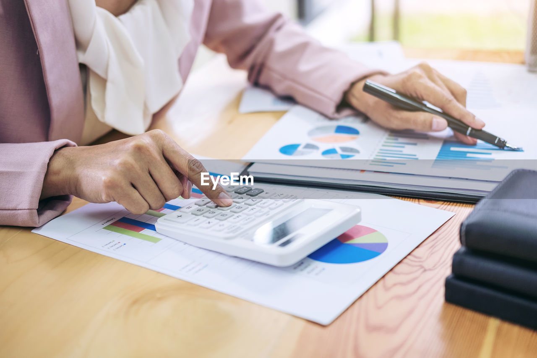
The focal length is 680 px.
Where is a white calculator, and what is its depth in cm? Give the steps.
Pixel: (260, 224)
Endpoints: (155, 224), (360, 219)
Apparent size = √((360 - 155)² + (224 - 219)²) = 205 px
Physical size ≈ 16.0 cm
Depth = focal length · physical size / apparent size = 680 · 16.0 / 205 = 53.1 cm
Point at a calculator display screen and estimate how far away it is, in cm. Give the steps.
Pixel: (287, 226)
Endpoints: (253, 240), (331, 209)
Apparent size = √((331 - 253)² + (240 - 209)²) = 84 px
Physical size ≈ 6.4 cm
Depth = focal length · physical size / apparent size = 680 · 6.4 / 84 = 51.8 cm
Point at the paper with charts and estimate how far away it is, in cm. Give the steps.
Pixel: (262, 280)
Endpoints: (36, 232), (436, 229)
Apparent size = √((436 - 36)² + (232 - 229)²) = 400 px
Physical size ≈ 30.7 cm
Depth = focal length · physical size / apparent size = 680 · 30.7 / 400 = 52.2 cm
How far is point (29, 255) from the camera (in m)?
0.55
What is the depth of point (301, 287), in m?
0.48
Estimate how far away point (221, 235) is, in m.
0.52
